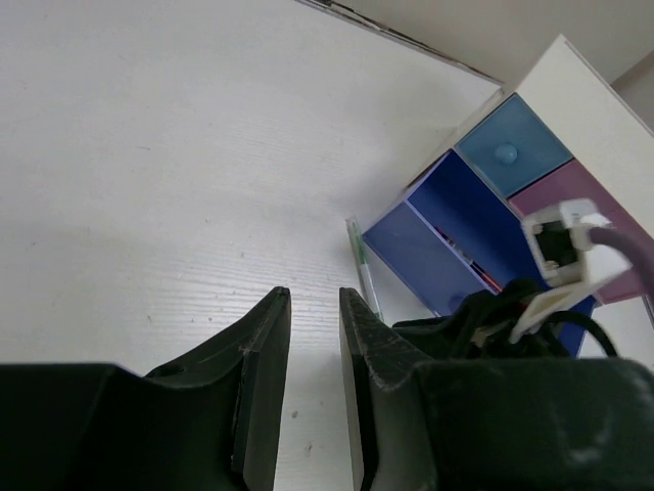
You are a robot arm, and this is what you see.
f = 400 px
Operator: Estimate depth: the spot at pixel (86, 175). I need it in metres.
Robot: 0.310
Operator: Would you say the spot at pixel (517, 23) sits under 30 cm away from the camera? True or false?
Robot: false
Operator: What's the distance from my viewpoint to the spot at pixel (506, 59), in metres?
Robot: 0.665
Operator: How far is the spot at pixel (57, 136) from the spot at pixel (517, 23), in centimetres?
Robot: 63.5
